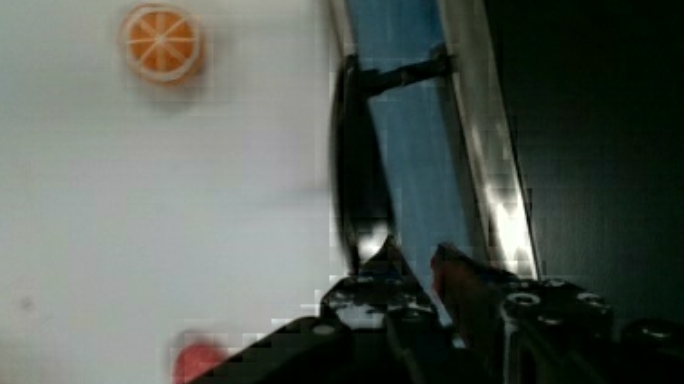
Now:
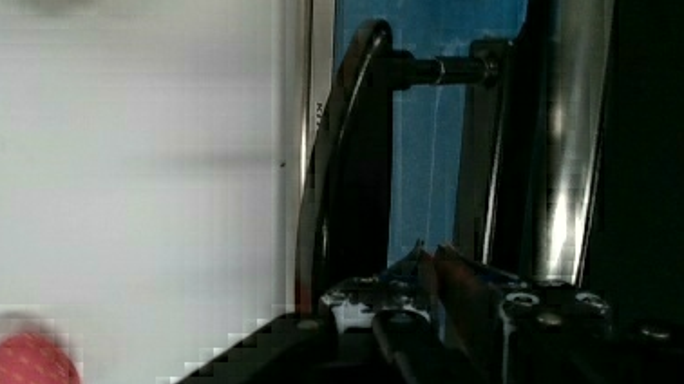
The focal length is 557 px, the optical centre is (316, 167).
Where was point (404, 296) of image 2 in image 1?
on the gripper
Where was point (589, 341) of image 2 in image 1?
on the gripper
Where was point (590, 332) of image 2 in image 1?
on the gripper
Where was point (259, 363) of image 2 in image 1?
on the gripper
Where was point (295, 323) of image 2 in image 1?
on the gripper
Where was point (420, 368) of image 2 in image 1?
on the gripper
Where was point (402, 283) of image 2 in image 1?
on the gripper
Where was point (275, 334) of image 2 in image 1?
on the gripper
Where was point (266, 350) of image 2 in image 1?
on the gripper
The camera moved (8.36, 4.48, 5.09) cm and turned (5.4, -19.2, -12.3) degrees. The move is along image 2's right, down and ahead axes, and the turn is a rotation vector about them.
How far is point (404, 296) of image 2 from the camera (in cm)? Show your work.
Match in image 1: it moves with the camera, so can't triangulate
Depth by eye ≈ 13.0 cm
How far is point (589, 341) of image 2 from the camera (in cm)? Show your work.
Match in image 1: it moves with the camera, so can't triangulate
Depth by eye ≈ 10.5 cm
